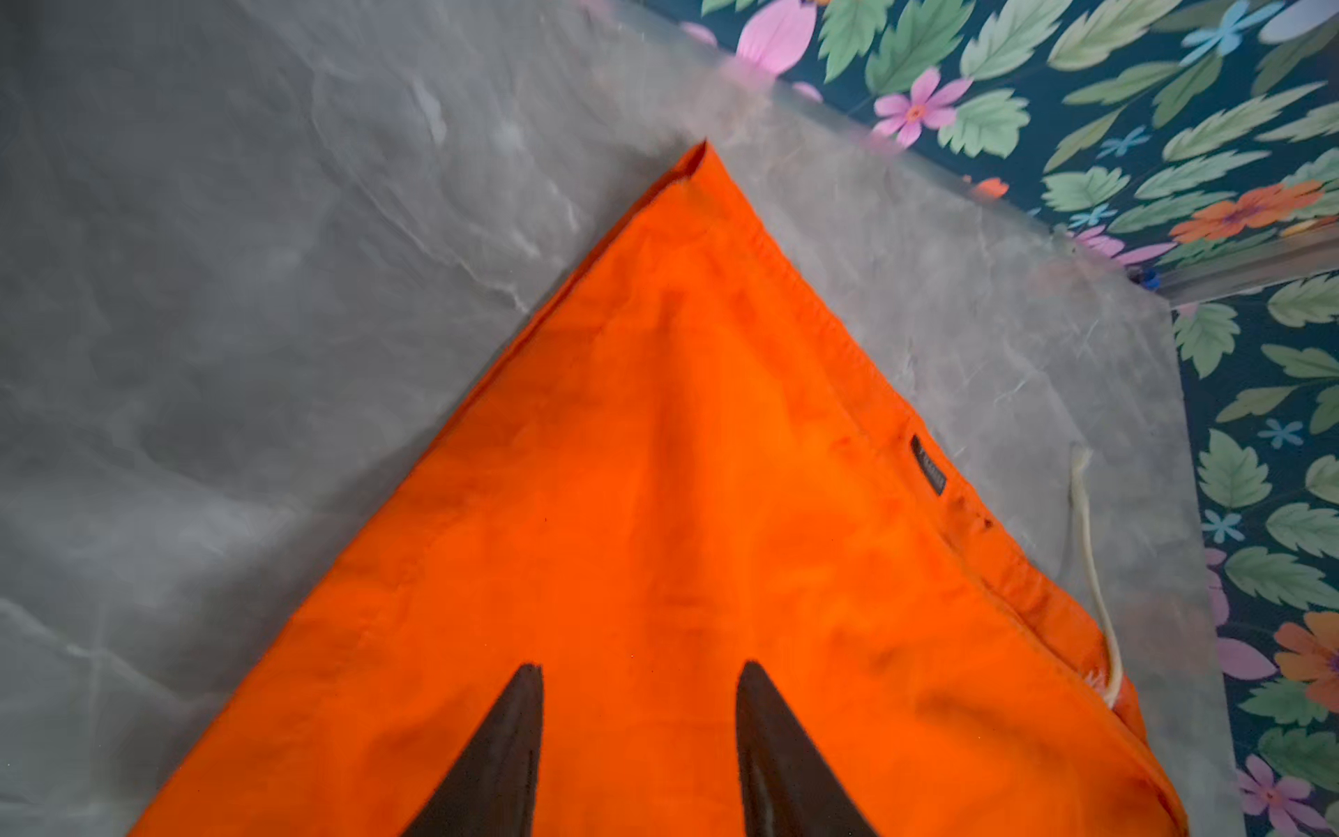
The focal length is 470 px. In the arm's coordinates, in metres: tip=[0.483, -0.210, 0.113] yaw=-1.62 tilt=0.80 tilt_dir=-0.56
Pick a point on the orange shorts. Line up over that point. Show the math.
Orange shorts: at (671, 507)
Where the gripper would land: (529, 619)
Offset right in the picture ~ 0.059 m
Offset up in the picture ~ 0.039 m
Picture right, in the arm's axes = (cos(yaw), sin(yaw)) = (cos(-1.62), sin(-1.62)) = (-0.049, -0.999)
Picture up, in the arm's axes = (-sin(yaw), cos(yaw)) = (0.999, -0.049)
Move = offset right * picture right + offset up * picture up = 0.059 * (-0.049, -0.999) + 0.039 * (0.999, -0.049) = (0.036, -0.061) m
Goal = tip + move = (0.483, -0.210) + (0.036, -0.061) = (0.519, -0.271) m
Distance to move = sqrt(0.036**2 + (-0.061)**2) = 0.071 m
Lined up before moving (within 0.02 m)? 0.071 >= 0.02, so no
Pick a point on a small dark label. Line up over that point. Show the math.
Small dark label: at (932, 472)
Where the gripper would land: (529, 619)
Offset right in the picture ~ 0.245 m
Offset up in the picture ~ 0.061 m
Picture right, in the arm's axes = (cos(yaw), sin(yaw)) = (cos(-1.62), sin(-1.62)) = (-0.049, -0.999)
Picture up, in the arm's axes = (-sin(yaw), cos(yaw)) = (0.999, -0.049)
Move = offset right * picture right + offset up * picture up = 0.245 * (-0.049, -0.999) + 0.061 * (0.999, -0.049) = (0.049, -0.248) m
Goal = tip + move = (0.483, -0.210) + (0.049, -0.248) = (0.532, -0.458) m
Distance to move = sqrt(0.049**2 + (-0.248)**2) = 0.253 m
Lined up before moving (within 0.02 m)? 0.253 >= 0.02, so no
